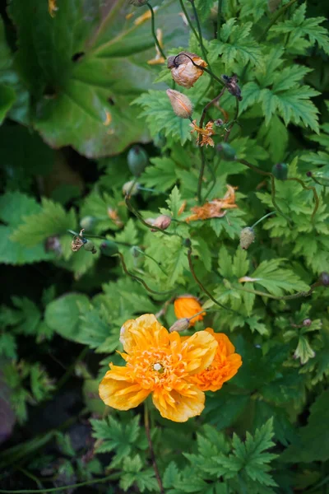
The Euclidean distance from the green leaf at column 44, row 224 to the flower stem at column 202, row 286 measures 168mm.
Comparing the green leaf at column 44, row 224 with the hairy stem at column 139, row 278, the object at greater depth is the green leaf.
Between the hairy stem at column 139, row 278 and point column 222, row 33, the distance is 129mm.
